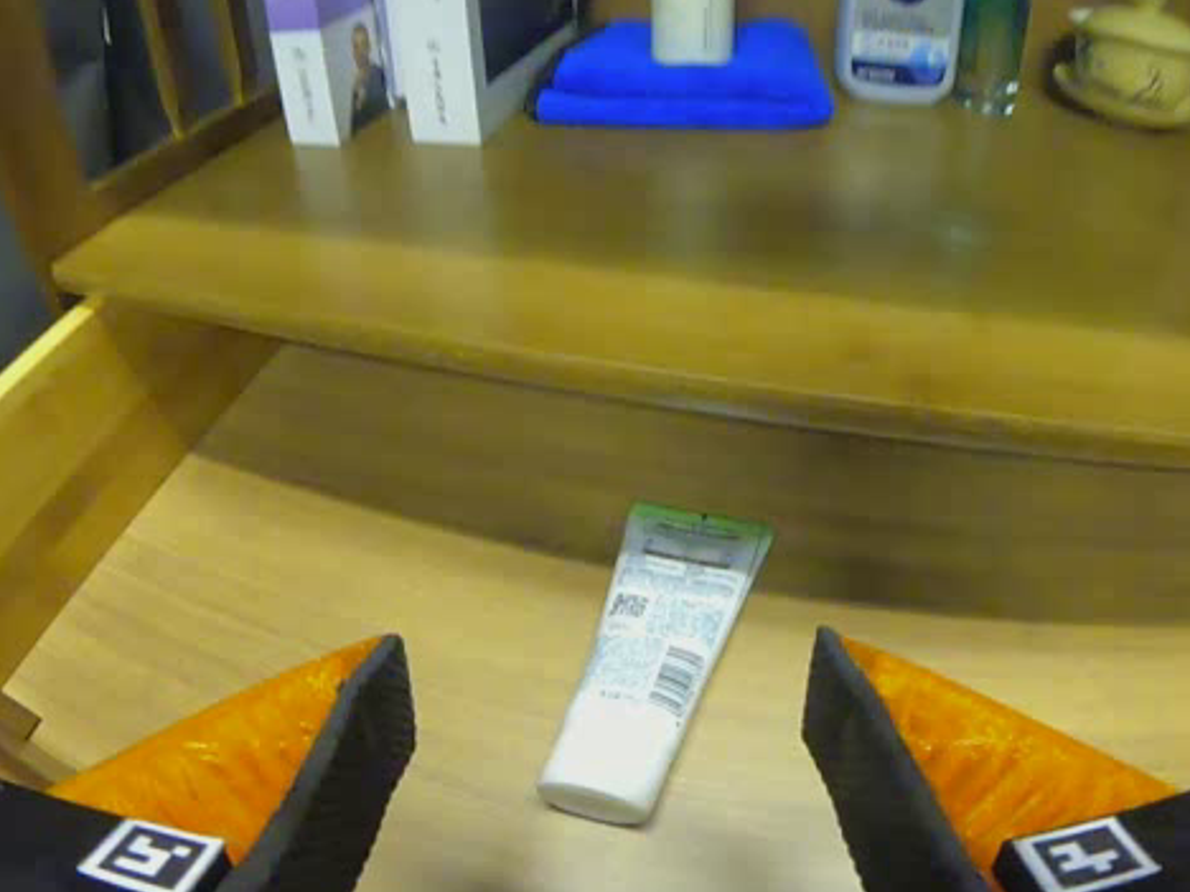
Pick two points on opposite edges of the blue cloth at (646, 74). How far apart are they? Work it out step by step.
Physical size: about 12.4 cm
Opposite edges: (550, 74), (822, 74)
Size in pixels = 822 - 550 = 272 px
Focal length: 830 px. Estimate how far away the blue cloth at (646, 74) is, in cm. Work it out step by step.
Depth = focal length * physical size / size in pixels = 830 * 12.4 / 272 = 37.8 cm
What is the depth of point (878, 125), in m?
0.360
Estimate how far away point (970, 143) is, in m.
0.345
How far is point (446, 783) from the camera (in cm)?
22.4
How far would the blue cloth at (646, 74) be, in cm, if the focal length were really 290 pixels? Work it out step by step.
Depth = focal length * physical size / size in pixels = 290 * 12.4 / 272 = 13.2 cm
